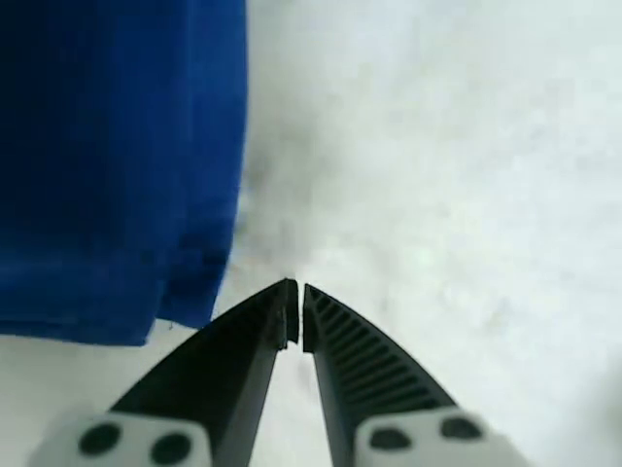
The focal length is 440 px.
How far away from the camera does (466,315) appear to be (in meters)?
0.140

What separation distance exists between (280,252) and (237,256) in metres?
0.013

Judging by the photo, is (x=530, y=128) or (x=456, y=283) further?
(x=456, y=283)

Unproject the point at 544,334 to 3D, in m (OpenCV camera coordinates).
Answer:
(0.072, 0.033, 0.143)

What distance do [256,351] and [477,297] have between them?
72 mm

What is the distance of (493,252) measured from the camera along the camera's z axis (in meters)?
0.124

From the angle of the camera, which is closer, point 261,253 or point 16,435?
point 261,253

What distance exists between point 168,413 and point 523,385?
12.9cm

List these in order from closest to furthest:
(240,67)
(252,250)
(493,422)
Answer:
(240,67)
(252,250)
(493,422)

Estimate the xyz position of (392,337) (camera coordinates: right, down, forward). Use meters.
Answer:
(0.024, 0.035, 0.147)

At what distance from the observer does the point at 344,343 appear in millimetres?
105

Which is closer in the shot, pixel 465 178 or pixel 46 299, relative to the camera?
pixel 465 178

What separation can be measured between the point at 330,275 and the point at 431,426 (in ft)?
0.204

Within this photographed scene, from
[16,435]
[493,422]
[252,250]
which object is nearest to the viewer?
[252,250]

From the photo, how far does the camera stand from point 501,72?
0.094m

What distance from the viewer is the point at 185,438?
0.073m

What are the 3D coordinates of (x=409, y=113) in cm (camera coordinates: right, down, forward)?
(2.0, -2.8, 10.1)

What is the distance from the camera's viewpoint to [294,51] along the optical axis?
3.68 inches

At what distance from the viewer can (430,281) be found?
132 millimetres

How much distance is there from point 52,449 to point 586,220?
127mm

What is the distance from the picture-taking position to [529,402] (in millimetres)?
165

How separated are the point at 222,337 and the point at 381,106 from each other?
0.066 m

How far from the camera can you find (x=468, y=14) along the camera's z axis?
87mm
